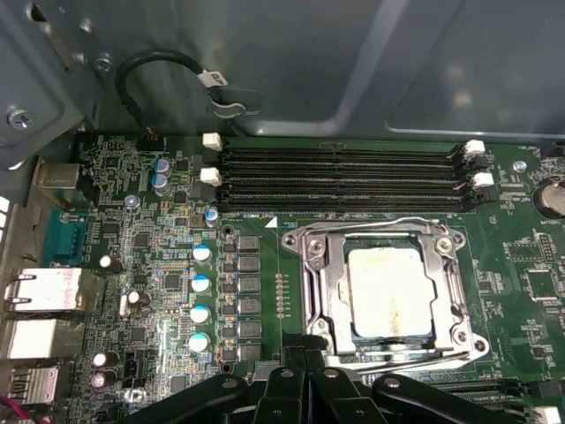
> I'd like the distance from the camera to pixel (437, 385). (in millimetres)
Approximately 168 millimetres.
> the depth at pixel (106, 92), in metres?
About 0.162 metres from the camera.
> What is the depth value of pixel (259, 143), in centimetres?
Its depth is about 20.4 centimetres.
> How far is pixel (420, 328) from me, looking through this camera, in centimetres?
The camera is 17.0 centimetres from pixel (420, 328).
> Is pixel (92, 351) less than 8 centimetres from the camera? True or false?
false
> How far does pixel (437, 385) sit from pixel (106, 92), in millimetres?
Close to 211 millimetres.
